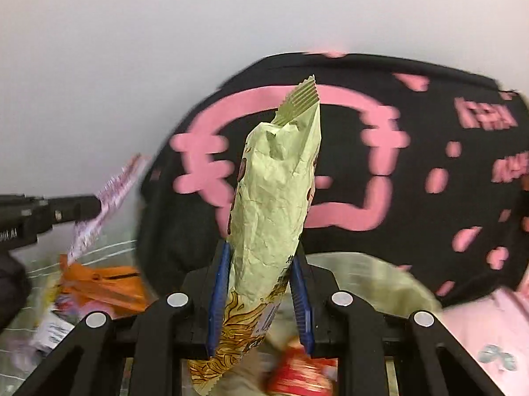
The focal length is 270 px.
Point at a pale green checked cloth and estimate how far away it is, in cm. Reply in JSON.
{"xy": [99, 255], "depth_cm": 40.2}
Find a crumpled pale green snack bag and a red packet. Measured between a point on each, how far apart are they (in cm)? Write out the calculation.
Crumpled pale green snack bag: at (275, 211), depth ≈ 10.8 cm
Red packet: at (302, 378), depth ≈ 20.0 cm
Offset across the image ≈ 17.3 cm
Depth offset = 20.0 - 10.8 = 9.2 cm
Distance = sqrt(offset across the image^2 + depth offset^2) = sqrt(17.3^2 + 9.2^2) = 19.6 cm
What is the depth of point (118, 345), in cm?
6.3
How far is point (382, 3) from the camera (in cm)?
36.4
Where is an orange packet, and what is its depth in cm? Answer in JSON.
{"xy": [103, 286], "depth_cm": 28.4}
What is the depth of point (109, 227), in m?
0.431
